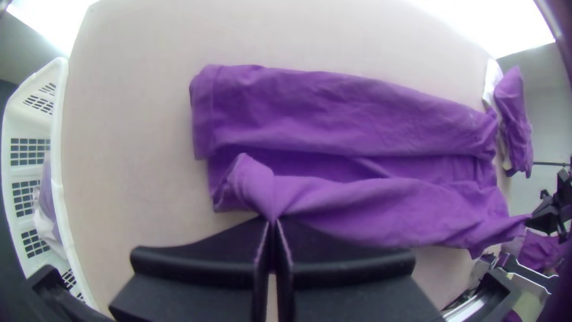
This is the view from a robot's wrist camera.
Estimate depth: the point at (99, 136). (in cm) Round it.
21 cm
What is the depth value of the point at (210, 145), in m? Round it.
0.19 m
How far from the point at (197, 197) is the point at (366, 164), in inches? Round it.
8 in
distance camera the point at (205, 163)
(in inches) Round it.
9 in
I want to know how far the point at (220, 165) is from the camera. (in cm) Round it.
20 cm
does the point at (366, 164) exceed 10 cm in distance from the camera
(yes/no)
yes
